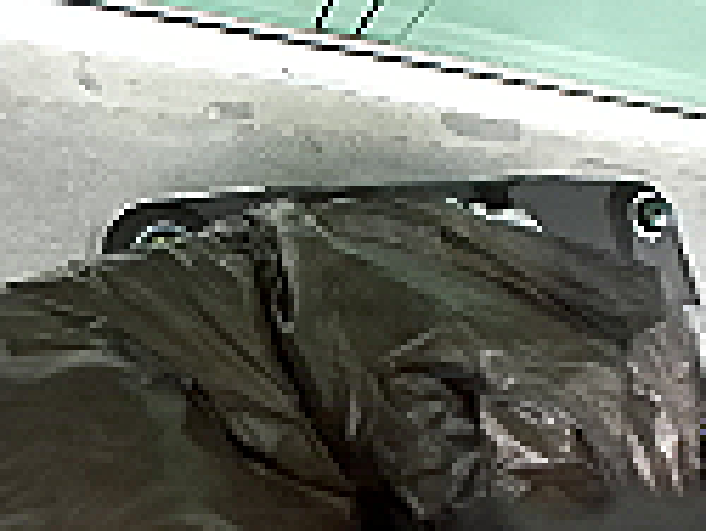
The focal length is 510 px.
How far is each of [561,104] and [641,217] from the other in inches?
17.87

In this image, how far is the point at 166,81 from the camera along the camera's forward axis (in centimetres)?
74.8

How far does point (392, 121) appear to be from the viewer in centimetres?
87.2

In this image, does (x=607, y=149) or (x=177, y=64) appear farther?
(x=607, y=149)

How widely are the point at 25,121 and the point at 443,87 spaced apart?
65.8 cm

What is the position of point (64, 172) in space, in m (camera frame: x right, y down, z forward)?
(-0.401, -0.130, 0.690)

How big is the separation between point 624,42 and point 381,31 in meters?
0.41

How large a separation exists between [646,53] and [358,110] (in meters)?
0.51

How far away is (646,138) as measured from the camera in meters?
1.07

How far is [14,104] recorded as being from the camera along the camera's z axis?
68.0 centimetres

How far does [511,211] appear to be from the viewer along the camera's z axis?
57.3 centimetres

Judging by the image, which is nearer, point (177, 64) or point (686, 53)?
point (177, 64)

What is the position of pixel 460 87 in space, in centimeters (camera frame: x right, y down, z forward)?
(18.8, -31.4, 91.5)

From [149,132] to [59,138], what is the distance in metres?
0.12

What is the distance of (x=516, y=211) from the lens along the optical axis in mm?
578

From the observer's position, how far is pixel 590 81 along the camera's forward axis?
973mm

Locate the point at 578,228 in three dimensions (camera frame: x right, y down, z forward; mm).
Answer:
(258, -42, 604)

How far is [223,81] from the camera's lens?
777 millimetres

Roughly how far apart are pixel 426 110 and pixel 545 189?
358mm

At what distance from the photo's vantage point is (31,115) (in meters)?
0.69
